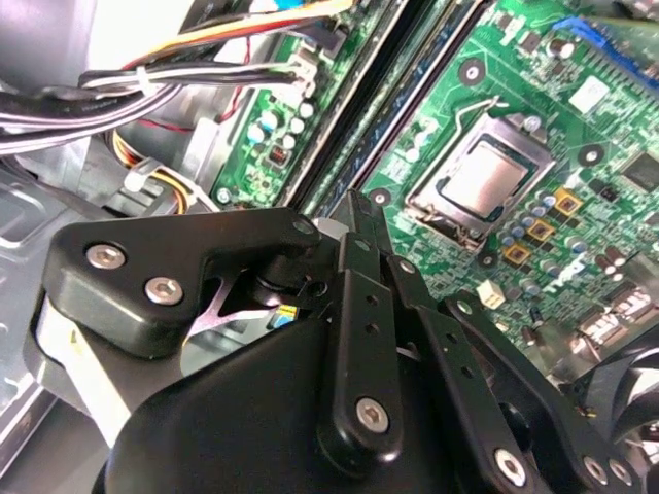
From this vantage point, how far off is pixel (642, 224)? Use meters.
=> It's 0.218 m away.
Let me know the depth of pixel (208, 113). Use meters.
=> Depth: 0.216 m.
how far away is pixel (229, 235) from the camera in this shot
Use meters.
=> Roughly 0.100 m.
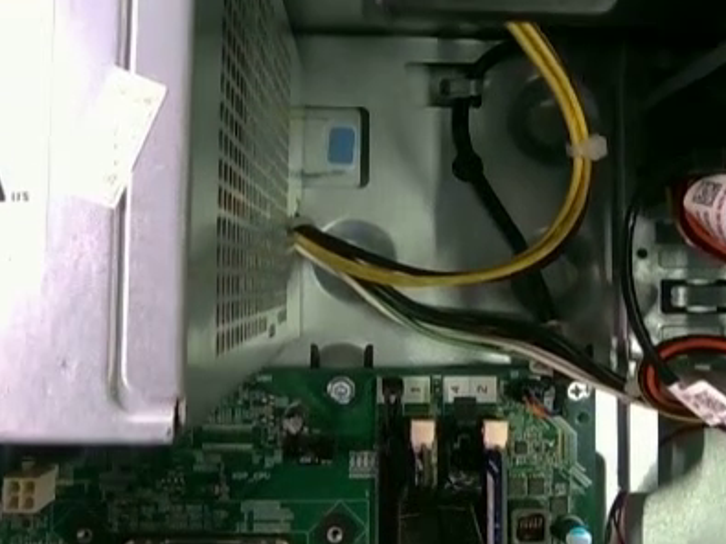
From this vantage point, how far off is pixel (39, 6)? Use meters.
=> It's 0.085 m away.
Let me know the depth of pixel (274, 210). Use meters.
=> Depth: 0.170 m.
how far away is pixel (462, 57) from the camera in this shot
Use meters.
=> Roughly 0.238 m.
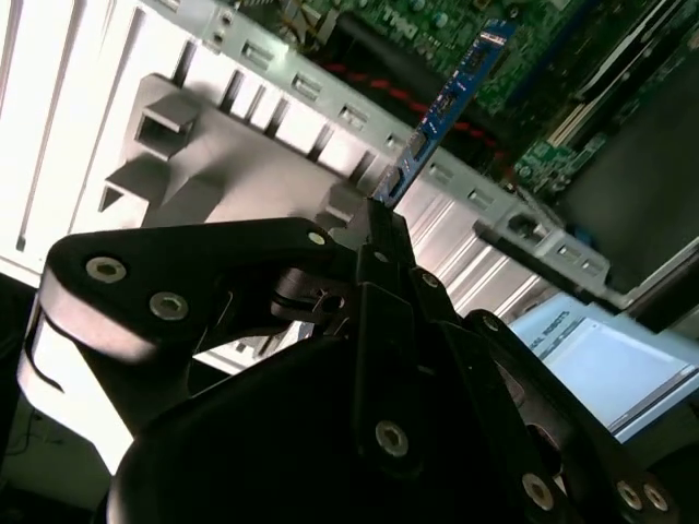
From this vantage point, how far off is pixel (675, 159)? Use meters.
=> It's 0.270 m away.
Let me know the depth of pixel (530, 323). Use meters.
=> Depth: 0.391 m.
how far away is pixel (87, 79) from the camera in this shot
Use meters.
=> Roughly 0.335 m.
